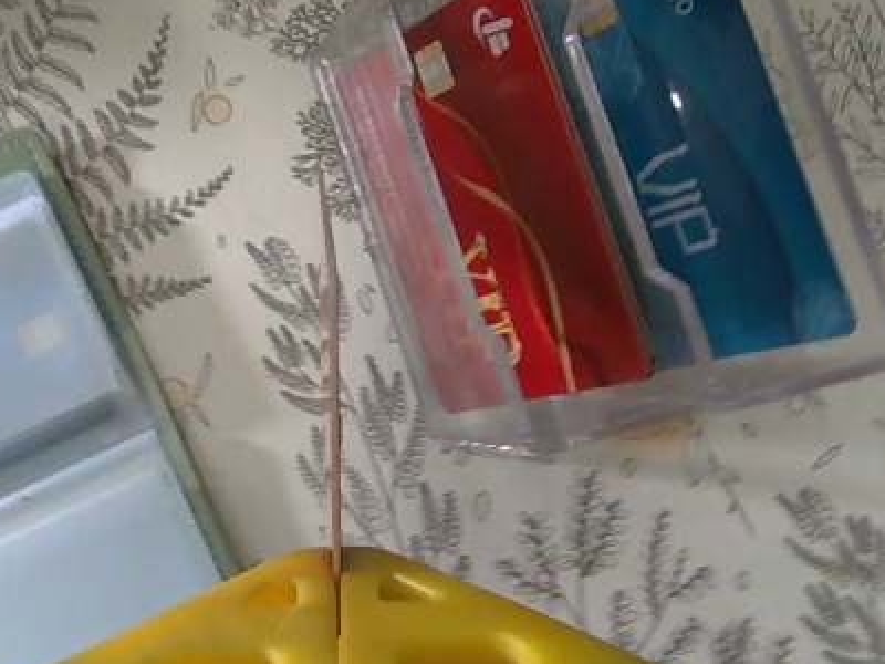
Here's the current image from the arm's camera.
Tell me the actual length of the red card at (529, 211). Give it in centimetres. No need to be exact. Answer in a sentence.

The real-world length of the red card at (529, 211) comes to approximately 8 cm.

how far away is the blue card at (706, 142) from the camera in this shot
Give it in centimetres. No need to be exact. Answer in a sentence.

Relative to the camera, the blue card at (706, 142) sits at a depth of 16 cm.

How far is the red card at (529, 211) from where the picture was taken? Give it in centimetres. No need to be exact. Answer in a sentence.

The depth of the red card at (529, 211) is 18 cm.

